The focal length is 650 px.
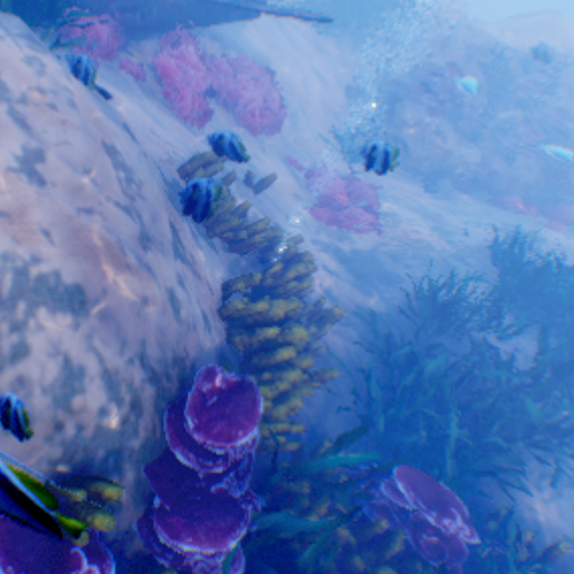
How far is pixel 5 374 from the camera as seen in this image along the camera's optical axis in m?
4.63

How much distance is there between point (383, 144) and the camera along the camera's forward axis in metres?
8.12

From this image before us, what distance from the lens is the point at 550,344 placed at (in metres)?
13.2

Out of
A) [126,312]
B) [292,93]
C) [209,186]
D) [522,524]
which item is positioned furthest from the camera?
[292,93]

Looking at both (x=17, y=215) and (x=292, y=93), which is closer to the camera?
(x=17, y=215)

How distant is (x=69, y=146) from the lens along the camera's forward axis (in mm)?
5506

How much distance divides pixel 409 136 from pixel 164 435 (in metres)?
14.1

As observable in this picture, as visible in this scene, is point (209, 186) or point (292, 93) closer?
point (209, 186)

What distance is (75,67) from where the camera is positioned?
7.73 metres

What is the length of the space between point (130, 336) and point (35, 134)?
1.97 metres

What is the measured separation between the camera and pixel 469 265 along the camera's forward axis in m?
14.5

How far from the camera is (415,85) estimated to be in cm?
1827

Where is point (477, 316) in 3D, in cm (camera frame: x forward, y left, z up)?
(1246, -325, -46)

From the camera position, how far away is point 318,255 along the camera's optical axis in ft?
40.4

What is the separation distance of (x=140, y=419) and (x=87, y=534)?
125 centimetres

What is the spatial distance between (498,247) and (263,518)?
10974mm

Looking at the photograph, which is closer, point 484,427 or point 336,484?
point 336,484

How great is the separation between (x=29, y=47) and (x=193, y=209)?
2.37 meters

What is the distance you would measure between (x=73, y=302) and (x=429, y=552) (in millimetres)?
5040

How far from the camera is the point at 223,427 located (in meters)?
5.67

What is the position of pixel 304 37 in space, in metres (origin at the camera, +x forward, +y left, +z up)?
(19.85, -0.40, 7.72)

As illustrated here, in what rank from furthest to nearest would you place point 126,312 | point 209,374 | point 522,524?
point 522,524 → point 209,374 → point 126,312

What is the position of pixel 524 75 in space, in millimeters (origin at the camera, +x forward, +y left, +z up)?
(22426, -7436, 6963)
